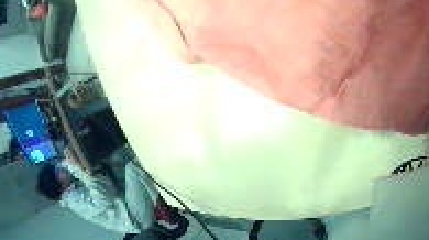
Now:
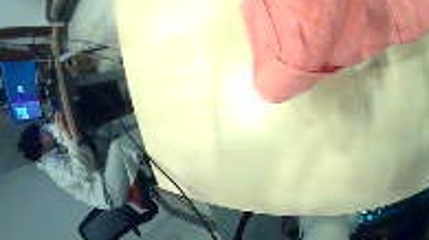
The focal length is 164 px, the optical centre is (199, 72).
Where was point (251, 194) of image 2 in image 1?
[261, 201]
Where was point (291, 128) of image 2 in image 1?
[282, 118]
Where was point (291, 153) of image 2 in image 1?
[291, 148]
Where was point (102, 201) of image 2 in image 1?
[129, 225]
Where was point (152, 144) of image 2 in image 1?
[151, 161]
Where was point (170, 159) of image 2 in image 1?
[171, 175]
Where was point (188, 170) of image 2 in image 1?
[192, 185]
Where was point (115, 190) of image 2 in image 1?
[141, 212]
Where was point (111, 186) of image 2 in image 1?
[135, 208]
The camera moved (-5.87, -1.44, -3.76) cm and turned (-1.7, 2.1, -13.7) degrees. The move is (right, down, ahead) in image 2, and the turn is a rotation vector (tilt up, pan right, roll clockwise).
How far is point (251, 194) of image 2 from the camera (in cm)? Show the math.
Same point in image 1: (261, 201)
Lens distortion: too large to triangulate
Depth ≈ 25.3 cm
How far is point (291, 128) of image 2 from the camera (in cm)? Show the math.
Same point in image 1: (282, 118)
Lens distortion: too large to triangulate
Depth ≈ 20.8 cm
